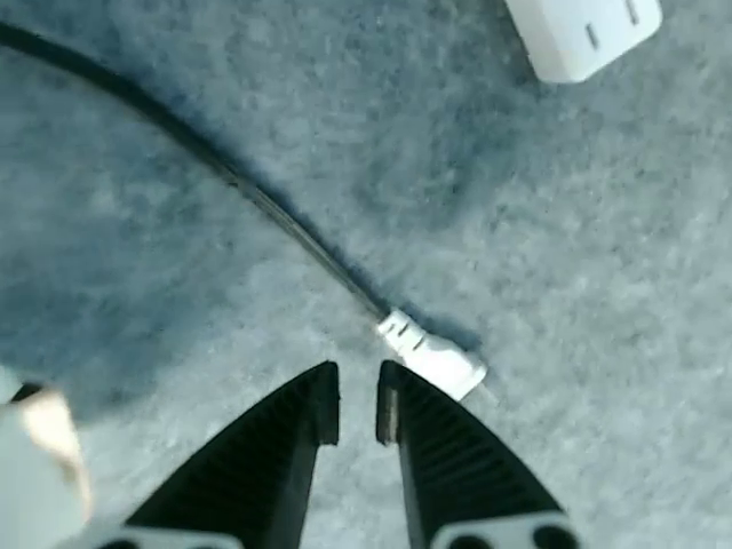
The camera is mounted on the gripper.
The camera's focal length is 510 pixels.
Operator: At what distance from the camera does point (387, 103) appear? Tell me briefly.
Robot: Maybe 14.4cm.
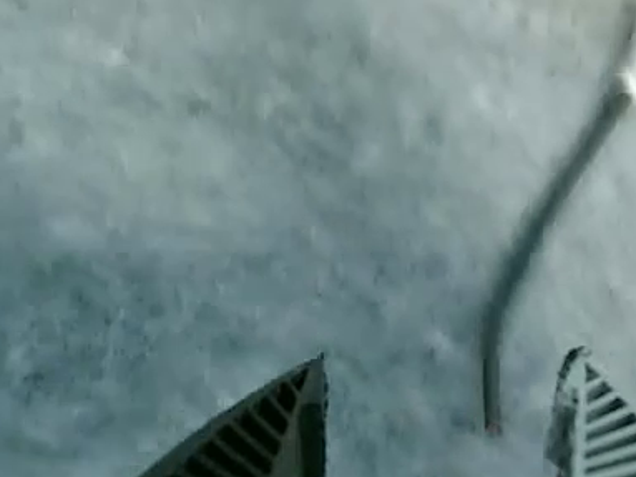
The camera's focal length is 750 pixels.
Operator: At what distance from the camera does point (628, 220) appear? Tell me briefly.
Robot: Maybe 24.0cm.
